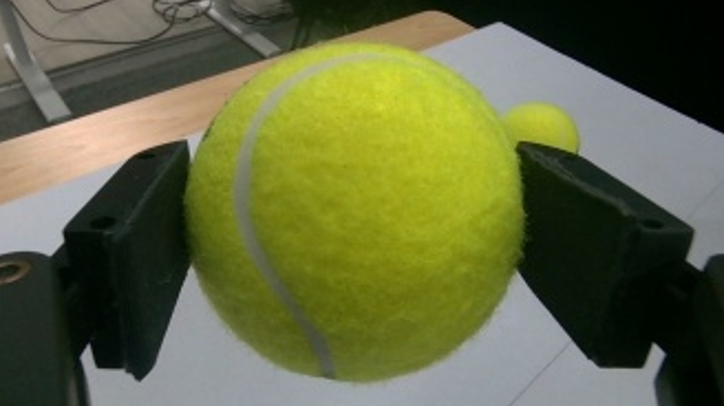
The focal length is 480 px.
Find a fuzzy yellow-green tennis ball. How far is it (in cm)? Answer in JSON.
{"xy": [356, 219], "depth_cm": 8.0}
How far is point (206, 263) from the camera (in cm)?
9.4
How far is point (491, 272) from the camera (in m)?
0.089
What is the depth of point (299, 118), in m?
0.084
